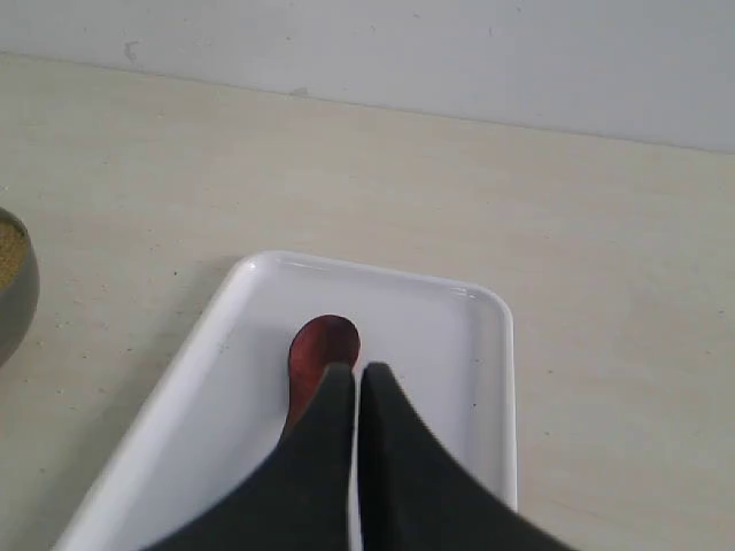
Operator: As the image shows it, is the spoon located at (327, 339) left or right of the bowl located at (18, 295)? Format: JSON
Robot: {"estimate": "right"}
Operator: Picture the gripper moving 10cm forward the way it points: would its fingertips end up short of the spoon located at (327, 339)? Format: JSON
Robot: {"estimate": true}
